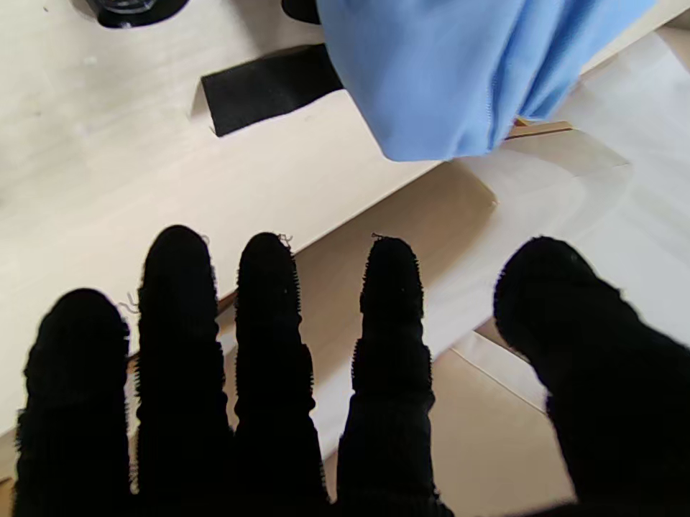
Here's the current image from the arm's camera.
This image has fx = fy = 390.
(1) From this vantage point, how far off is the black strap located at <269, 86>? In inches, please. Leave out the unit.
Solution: 7.0
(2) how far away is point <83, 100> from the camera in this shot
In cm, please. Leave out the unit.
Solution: 12.9
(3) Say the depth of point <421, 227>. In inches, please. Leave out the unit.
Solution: 18.8
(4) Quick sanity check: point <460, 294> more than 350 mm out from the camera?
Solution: yes
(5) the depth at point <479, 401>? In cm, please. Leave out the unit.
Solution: 40.1
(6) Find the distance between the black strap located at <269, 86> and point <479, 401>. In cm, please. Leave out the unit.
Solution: 35.5
